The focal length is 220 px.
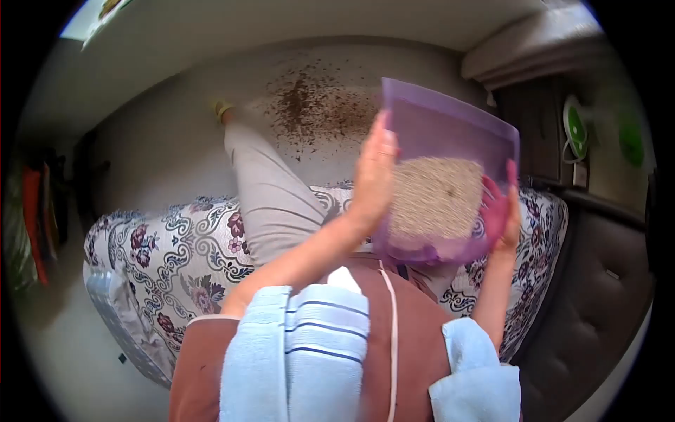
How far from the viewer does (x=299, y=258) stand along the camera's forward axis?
262mm

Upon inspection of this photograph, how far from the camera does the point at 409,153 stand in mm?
296

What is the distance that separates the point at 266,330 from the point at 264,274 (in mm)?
107

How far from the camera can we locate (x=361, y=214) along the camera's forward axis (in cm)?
23.9

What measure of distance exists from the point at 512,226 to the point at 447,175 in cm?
14.4

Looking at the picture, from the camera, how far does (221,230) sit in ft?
1.590

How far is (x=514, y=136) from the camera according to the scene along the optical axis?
0.246m

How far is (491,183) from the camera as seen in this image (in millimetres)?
306

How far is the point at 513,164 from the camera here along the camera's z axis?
10.12 inches

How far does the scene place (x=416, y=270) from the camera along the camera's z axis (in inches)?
15.56

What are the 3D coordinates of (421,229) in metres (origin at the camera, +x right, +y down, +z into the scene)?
(0.146, 0.011, 0.333)

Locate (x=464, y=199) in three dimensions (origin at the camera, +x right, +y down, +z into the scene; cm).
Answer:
(22.1, -3.9, 31.1)

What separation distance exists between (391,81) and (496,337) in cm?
44.0

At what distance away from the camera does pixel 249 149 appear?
0.450 metres

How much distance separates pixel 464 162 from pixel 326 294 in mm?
295

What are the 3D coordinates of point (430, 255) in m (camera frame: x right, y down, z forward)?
(0.162, 0.053, 0.329)

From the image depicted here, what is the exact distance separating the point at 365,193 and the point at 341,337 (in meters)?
0.152
